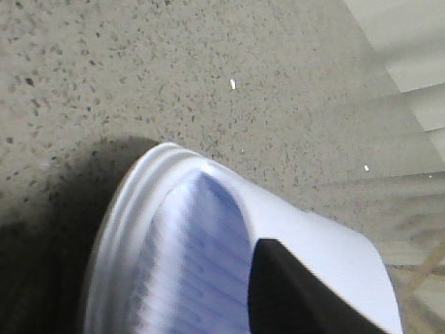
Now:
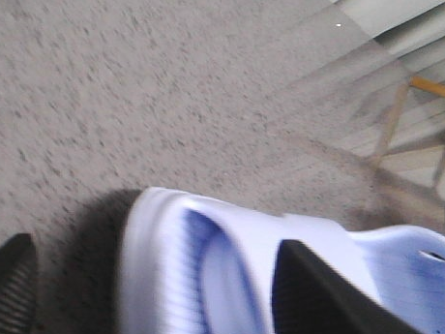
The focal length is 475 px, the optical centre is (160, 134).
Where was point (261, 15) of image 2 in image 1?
[373, 145]
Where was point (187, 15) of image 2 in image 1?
[322, 146]
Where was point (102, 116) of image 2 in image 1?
hidden
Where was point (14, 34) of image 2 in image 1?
hidden
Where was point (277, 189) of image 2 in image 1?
out of view
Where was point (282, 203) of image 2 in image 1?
out of view
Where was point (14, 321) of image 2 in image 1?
on the gripper
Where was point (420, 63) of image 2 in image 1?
out of view
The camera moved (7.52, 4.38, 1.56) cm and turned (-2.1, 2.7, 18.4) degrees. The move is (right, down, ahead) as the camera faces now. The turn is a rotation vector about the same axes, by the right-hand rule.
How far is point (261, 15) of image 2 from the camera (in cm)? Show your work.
Match in image 1: (373, 145)
Lens distortion: small
With the camera's turn undone = (373, 145) rotated by (2.1, -2.7, -18.4) degrees = (337, 65)
Shift in x = 337 − 261 = 76 px
Pixels from centre = 337 − 160 = 177 px
Depth = (focal length × move right − pixels from centre × move ahead) ÷ shift = (475 × 7.52 − 177 × 1.56) ÷ 76 = (3572 − 276.12) ÷ 76 = 3295.88 ÷ 76 = 43.4 cm
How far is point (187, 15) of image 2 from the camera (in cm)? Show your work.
Match in image 1: (322, 146)
Lens distortion: small
With the camera's turn undone = (322, 146) rotated by (2.1, -2.7, -18.4) degrees = (291, 81)
Shift in x = 291 − 187 = 104 px
Pixels from centre = 291 − 160 = 131 px
Depth = (focal length × move right − pixels from centre × move ahead) ÷ shift = (475 × 7.52 − 131 × 1.56) ÷ 104 = (3572 − 204.36) ÷ 104 = 3367.64 ÷ 104 = 32.4 cm
